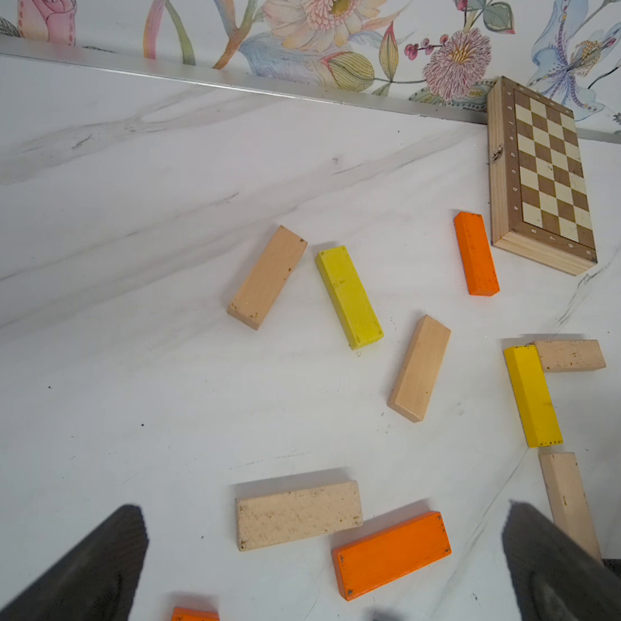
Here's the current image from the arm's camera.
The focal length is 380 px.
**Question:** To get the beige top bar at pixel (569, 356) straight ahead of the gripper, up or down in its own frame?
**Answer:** Down.

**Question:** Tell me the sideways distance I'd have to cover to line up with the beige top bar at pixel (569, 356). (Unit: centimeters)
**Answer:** 24.9 centimeters right.

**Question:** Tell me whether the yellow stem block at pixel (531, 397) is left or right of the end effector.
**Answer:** Right.

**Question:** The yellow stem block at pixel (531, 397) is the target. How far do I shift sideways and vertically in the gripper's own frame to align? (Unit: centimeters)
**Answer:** 19.4 centimeters right and 13.9 centimeters down.

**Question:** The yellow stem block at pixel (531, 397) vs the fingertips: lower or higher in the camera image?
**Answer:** Higher.

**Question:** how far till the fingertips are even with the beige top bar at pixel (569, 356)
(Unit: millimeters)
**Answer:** Around 266 millimeters.

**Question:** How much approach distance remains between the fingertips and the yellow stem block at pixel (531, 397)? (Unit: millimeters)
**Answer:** Around 223 millimeters.

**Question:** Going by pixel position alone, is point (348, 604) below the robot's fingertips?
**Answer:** Yes.

